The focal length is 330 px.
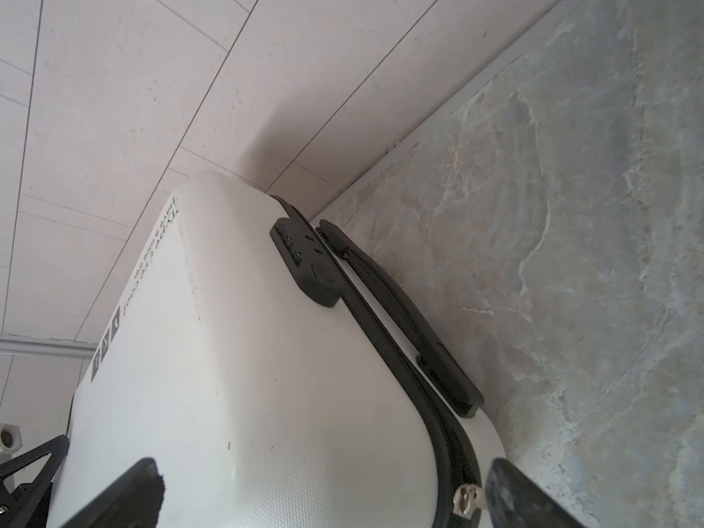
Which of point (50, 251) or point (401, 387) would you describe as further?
point (50, 251)

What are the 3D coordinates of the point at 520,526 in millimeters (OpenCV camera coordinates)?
(38, 56, 77)

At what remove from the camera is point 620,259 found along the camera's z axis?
240mm

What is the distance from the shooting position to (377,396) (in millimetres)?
177

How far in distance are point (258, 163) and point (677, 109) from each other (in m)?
0.369

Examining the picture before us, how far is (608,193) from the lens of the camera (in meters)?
0.255

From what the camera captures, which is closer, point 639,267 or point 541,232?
point 639,267

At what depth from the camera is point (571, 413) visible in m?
0.233

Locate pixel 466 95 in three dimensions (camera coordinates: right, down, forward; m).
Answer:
(0.112, -0.156, 0.362)

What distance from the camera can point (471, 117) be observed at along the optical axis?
1.135 ft

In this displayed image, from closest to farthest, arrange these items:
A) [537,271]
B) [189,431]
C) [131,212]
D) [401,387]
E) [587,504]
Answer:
[189,431], [401,387], [587,504], [537,271], [131,212]

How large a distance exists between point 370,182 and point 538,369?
10.39 inches

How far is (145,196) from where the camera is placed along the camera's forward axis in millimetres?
421

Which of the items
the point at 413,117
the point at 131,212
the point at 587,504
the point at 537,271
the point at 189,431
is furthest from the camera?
the point at 131,212

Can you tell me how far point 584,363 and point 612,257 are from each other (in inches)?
2.71

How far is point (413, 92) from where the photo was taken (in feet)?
1.253

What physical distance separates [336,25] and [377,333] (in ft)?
0.858

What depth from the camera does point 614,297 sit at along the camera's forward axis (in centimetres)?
23.6

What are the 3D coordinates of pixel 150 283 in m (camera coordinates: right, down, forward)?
(-0.170, 0.016, 0.261)

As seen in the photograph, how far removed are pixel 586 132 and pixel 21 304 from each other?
34.20 inches

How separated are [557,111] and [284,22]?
23.7 centimetres

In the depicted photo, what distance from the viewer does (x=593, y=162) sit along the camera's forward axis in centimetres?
26.7
